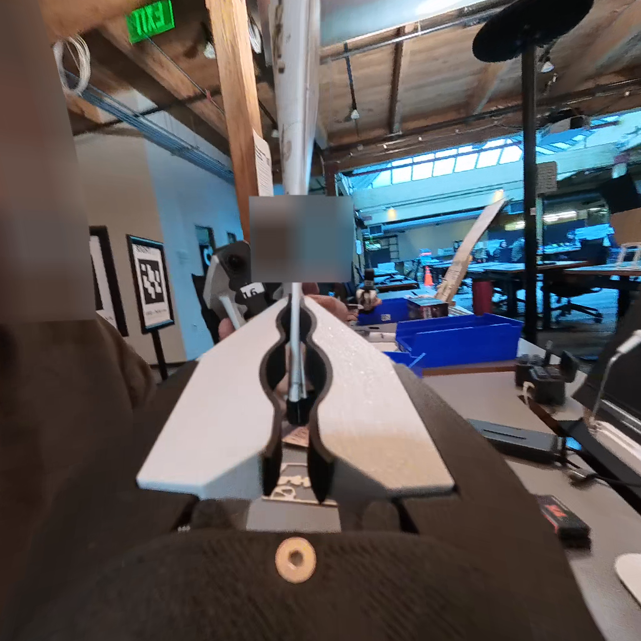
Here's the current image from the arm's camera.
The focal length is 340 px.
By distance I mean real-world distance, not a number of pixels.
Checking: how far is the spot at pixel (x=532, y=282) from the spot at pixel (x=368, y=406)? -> Roughly 1.79 metres.
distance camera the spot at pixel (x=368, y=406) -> Roughly 0.08 metres.
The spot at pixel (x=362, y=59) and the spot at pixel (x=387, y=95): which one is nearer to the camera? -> The spot at pixel (x=362, y=59).
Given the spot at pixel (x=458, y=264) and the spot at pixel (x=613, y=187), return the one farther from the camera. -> The spot at pixel (x=613, y=187).
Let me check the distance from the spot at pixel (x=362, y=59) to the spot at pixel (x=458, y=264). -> Roughly 4.02 metres.
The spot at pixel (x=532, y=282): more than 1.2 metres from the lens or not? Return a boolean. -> True
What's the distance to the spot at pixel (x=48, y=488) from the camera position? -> Roughly 0.31 metres.
